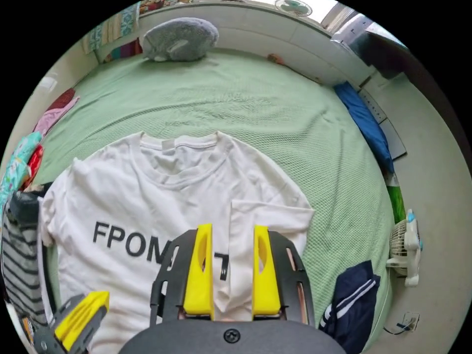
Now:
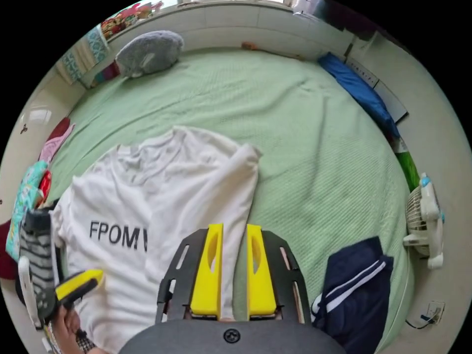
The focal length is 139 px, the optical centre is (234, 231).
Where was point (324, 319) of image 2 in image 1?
[334, 324]
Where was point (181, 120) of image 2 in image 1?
[218, 124]
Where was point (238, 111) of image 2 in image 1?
[276, 132]
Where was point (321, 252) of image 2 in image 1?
[333, 272]
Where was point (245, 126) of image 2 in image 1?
[284, 152]
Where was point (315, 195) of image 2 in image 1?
[332, 225]
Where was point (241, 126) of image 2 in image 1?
[280, 151]
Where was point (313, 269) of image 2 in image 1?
[328, 286]
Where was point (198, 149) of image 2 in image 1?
[246, 165]
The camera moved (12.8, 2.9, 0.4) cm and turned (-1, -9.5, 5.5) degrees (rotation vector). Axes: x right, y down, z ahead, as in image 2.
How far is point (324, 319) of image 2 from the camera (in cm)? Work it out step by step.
In image 1: (334, 324)
Lens distortion: too large to triangulate
Depth ≈ 19.0 cm
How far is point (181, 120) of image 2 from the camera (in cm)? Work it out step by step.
In image 1: (218, 124)
Lens distortion: too large to triangulate
Depth ≈ 29.4 cm
